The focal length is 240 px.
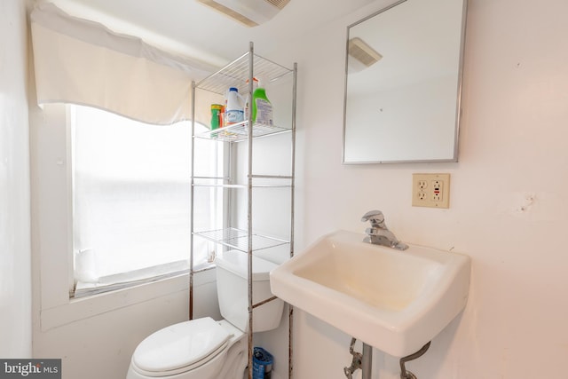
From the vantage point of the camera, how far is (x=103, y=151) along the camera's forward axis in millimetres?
1285

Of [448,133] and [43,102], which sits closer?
[448,133]

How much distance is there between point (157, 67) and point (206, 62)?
365 millimetres

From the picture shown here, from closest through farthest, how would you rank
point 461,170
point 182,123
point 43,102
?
1. point 461,170
2. point 43,102
3. point 182,123

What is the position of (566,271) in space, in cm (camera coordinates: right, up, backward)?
(76, -22, -64)

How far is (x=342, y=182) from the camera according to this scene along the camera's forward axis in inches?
43.9

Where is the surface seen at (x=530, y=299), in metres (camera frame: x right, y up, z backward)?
(0.71, -0.32, -0.69)

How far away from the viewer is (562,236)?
65 centimetres

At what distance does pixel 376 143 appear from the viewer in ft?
3.21

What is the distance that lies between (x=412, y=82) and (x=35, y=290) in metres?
1.82

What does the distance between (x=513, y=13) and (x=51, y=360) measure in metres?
2.23

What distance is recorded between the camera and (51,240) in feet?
3.66

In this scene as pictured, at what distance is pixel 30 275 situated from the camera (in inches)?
41.2

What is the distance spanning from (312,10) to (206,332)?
1634 mm

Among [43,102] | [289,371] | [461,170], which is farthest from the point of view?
[289,371]

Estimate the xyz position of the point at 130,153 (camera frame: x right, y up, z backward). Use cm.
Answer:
(-88, 20, -137)

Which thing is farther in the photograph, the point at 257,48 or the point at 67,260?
the point at 257,48

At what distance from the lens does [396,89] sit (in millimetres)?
921

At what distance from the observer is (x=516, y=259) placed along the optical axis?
0.71m

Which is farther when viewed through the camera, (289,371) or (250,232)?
(289,371)

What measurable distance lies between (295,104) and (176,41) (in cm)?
81

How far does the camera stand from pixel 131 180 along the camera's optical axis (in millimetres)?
1372

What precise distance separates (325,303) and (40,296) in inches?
51.6
